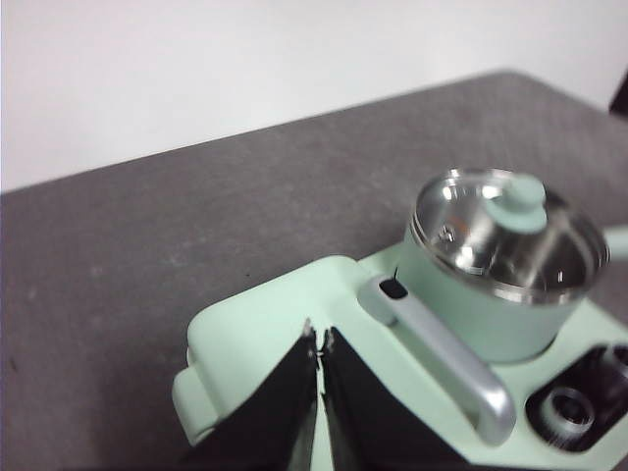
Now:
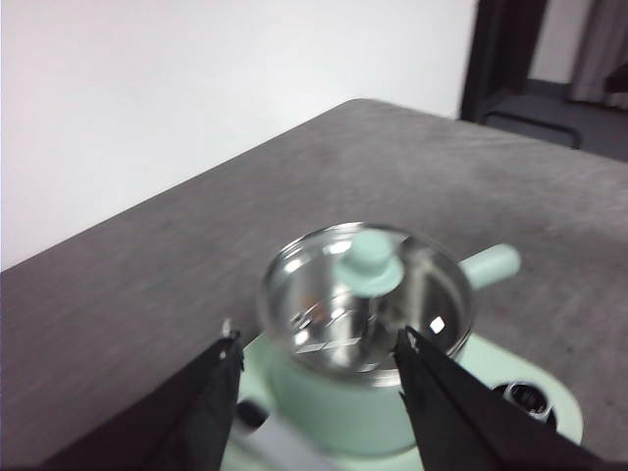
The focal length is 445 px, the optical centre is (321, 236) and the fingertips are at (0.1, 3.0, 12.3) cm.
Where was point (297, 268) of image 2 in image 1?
[446, 195]
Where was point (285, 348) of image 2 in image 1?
[430, 249]
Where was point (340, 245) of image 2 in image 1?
[488, 189]
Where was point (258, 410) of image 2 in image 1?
[400, 286]
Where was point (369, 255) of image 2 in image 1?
[523, 195]
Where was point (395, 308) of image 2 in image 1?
[521, 255]
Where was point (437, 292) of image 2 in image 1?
[565, 252]
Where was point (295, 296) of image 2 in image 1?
[439, 217]
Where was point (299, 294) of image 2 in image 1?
[442, 217]
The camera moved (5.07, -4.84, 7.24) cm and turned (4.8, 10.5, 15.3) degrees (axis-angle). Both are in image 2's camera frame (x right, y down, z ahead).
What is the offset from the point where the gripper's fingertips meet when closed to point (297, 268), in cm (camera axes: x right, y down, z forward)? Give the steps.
Same point in image 1: (446, 195)
Lens distortion: small
With the camera's turn undone = (446, 195) rotated by (-4.8, -10.5, -15.3) degrees = (352, 213)
Parallax in x = 352 − 297 = 55 px
Pixels from centre = 352 − 321 = 31 px
Depth = (focal length × move right − pixels from centre × move ahead) ÷ parallax = (445 × 5.07 − 31 × 7.24) ÷ 55 = (2256.15 − 224.44) ÷ 55 = 2031.71 ÷ 55 = 36.9 cm
Right of the camera = (x − centre x) × depth ÷ focal length = (297 − 321) × 36.9 ÷ 445 = -2.0 cm
Down from the camera = (y − centre y) × depth ÷ focal length = (268 − 236) × 36.9 ÷ 445 = 2.7 cm
Offset = (right, down, depth) − fingertips = (-2.0, 2.7, 36.9) − (0.1, 3.0, 12.3) = (-2.1, -0.3, 24.6) cm
Between the fingers? no
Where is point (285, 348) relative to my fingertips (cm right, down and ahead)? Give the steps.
Same point in image 1: (430, 249)
Lens distortion: small
With the camera's turn undone = (430, 249) rotated by (-4.8, -10.5, -15.3) degrees = (352, 267)
Parallax in y = 267 − 348 = -81 px
Pixels from centre = 267 − 236 = 31 px
Depth = (focal length × move down − pixels from centre × move ahead) ÷ parallax = (445 × (-4.84) − 31 × 7.24) ÷ (-81) = (-2153.8 − 224.44) ÷ (-81) = -2378.24 ÷ (-81) = 29.4 cm
Right of the camera = (x − centre x) × depth ÷ focal length = (285 − 321) × 29.4 ÷ 445 = -2.4 cm
Down from the camera = (y − centre y) × depth ÷ focal length = (348 − 236) × 29.4 ÷ 445 = 7.4 cm
Offset = (right, down, depth) − fingertips = (-2.4, 7.4, 29.4) − (0.1, 3.0, 12.3) = (-2.5, 4.4, 17.1) cm
Between the fingers? no
